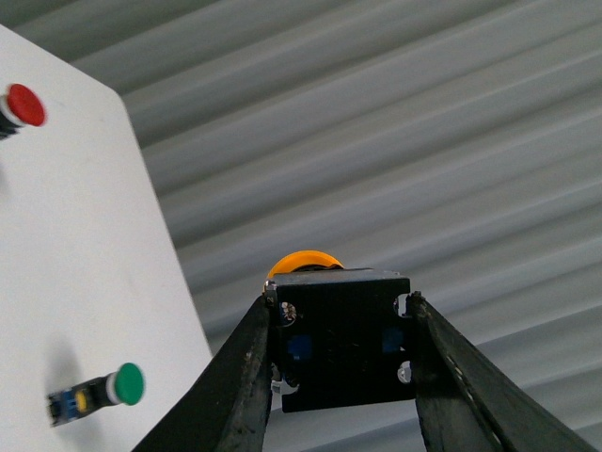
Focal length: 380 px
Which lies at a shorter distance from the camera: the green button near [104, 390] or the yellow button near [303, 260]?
the yellow button

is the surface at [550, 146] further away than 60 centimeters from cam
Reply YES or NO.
YES

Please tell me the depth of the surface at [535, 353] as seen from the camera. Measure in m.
roughly 0.860 meters

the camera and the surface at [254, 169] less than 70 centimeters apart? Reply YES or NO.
NO

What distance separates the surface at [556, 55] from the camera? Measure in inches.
roughly 34.0 inches

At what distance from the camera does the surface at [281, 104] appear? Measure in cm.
roughly 87.8 centimeters

